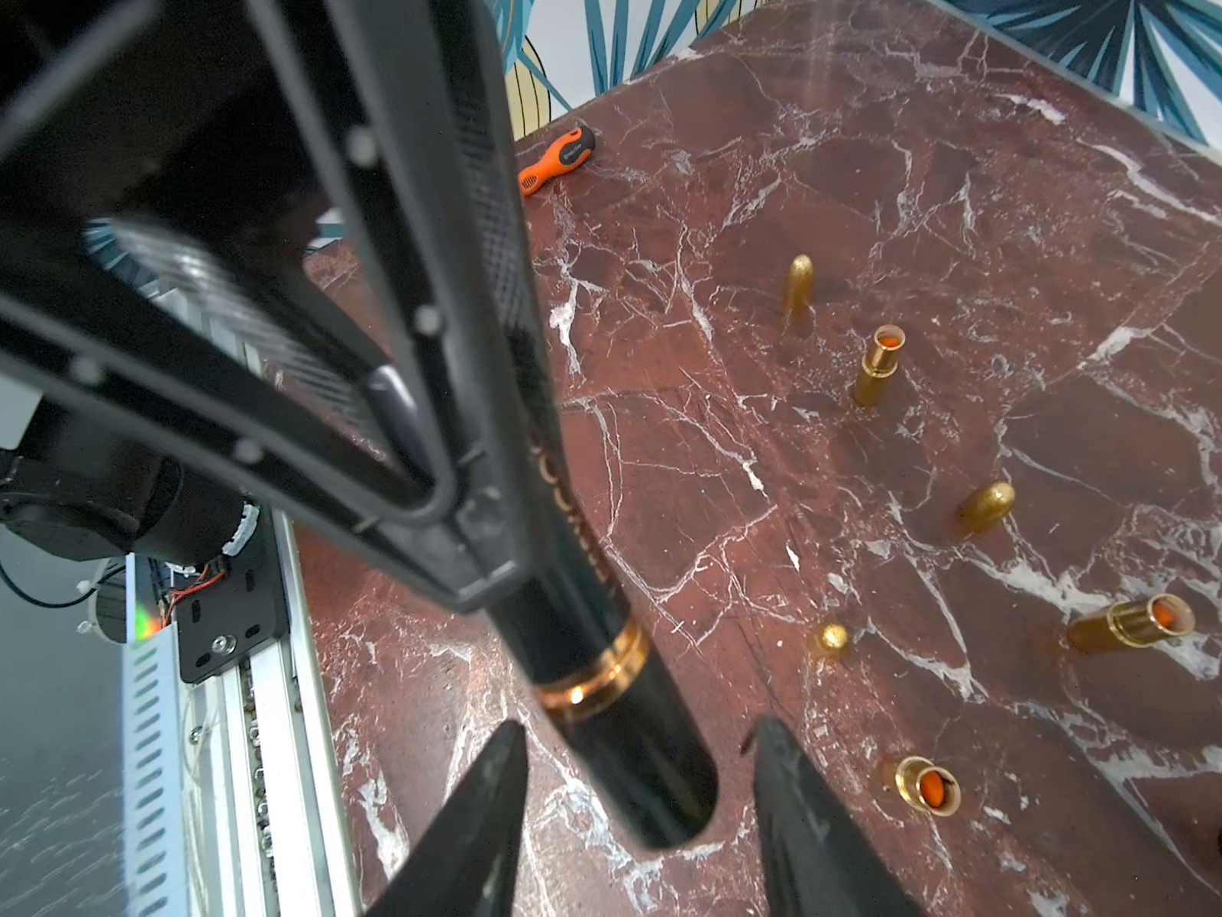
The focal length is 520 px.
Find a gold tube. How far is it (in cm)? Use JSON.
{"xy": [1134, 625], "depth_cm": 22.8}
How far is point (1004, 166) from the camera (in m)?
0.40
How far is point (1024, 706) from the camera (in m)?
0.26
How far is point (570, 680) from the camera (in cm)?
7.4
